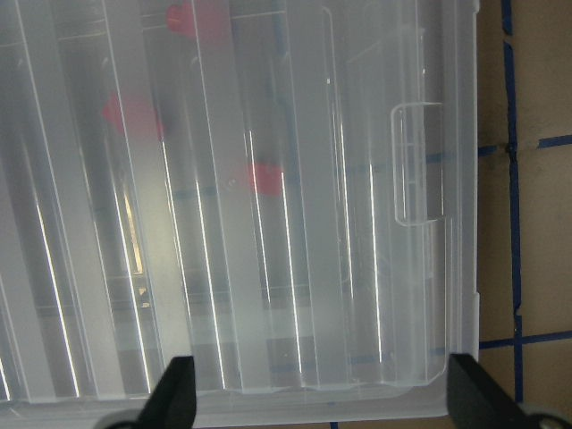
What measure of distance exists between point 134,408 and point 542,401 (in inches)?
19.51

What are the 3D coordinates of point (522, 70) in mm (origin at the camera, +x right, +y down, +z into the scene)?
(250, -153, 445)

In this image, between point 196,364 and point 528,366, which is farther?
point 528,366

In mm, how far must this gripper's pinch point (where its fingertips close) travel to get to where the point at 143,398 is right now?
353

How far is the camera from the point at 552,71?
445 mm

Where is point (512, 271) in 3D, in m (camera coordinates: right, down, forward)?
(0.263, 0.071, 0.491)

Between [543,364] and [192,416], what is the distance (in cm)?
52.7

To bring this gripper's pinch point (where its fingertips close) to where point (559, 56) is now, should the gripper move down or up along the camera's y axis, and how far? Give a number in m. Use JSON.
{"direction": "up", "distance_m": 0.227}

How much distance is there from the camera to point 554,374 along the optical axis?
20.41 inches

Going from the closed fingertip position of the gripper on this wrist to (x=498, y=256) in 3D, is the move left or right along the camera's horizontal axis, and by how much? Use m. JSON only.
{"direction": "right", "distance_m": 0.233}

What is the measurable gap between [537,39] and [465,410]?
445 mm

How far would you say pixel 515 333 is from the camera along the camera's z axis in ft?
1.664

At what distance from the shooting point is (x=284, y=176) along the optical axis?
41.0 cm

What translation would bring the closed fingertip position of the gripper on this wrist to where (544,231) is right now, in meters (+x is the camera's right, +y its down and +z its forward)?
(0.285, -0.038, 0.321)

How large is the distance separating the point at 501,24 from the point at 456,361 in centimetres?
42.2

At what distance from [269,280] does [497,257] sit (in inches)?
10.77

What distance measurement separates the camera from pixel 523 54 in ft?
1.448

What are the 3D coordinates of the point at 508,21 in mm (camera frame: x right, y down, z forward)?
(229, -201, 434)

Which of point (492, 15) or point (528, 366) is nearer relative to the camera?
point (492, 15)

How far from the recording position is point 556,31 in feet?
1.430

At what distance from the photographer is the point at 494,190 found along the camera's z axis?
0.472 meters

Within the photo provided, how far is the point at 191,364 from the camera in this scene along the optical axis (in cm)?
14.1

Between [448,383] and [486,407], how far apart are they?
0.029m

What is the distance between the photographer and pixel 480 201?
1.560 feet
